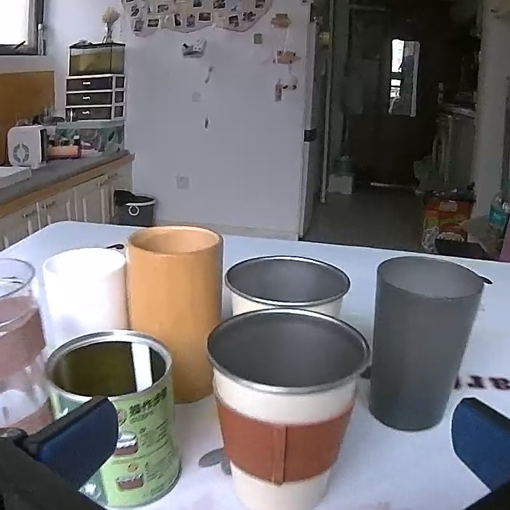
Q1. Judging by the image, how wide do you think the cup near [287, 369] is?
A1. about 2.7 in

